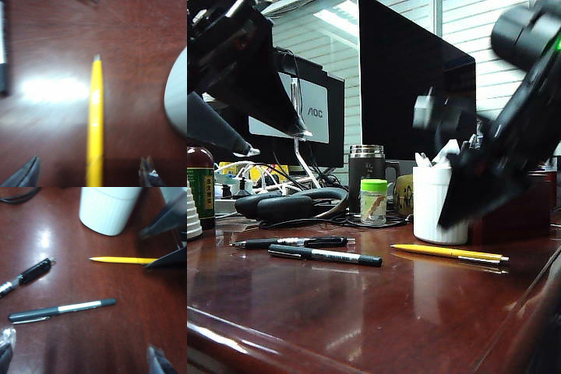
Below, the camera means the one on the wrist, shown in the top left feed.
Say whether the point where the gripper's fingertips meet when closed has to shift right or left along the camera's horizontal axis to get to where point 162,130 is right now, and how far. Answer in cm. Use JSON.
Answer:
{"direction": "right", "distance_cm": 5.7}

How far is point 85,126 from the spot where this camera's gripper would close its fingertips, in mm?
44

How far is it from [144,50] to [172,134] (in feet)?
0.238

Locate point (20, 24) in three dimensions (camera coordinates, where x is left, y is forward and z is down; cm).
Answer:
(6.3, 15.9, -6.0)

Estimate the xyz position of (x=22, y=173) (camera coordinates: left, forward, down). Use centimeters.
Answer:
(3.2, 8.3, 3.6)

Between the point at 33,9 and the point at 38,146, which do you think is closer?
the point at 38,146

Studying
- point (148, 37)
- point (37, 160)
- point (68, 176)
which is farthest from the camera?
point (148, 37)

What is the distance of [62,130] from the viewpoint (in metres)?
0.138

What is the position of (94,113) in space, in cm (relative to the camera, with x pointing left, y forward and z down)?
(-0.1, 13.2, 1.5)

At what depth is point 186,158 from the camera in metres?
0.131

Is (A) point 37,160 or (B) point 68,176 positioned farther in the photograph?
(B) point 68,176

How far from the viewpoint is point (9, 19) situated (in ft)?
0.525

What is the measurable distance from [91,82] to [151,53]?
5.7 centimetres

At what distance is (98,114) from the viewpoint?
5.19 inches

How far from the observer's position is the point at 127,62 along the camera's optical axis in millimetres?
148

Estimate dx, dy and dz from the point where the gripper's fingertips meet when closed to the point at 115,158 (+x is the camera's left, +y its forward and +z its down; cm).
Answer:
(-1.8, 3.6, 1.2)

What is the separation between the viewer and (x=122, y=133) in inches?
5.36

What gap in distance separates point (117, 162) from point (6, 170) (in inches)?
3.19

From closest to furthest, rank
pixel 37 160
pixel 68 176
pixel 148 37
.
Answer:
pixel 37 160 → pixel 68 176 → pixel 148 37

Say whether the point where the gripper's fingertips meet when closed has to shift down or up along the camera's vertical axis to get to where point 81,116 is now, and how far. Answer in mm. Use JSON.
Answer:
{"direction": "up", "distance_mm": 19}

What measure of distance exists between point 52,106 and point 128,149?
2.67 inches

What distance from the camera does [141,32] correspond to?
0.506 feet

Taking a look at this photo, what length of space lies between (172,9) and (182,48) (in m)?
0.039

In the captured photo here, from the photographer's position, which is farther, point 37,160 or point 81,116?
point 81,116

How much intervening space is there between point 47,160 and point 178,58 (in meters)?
0.130

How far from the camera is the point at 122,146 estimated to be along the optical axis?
0.440ft

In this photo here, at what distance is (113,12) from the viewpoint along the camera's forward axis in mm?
159
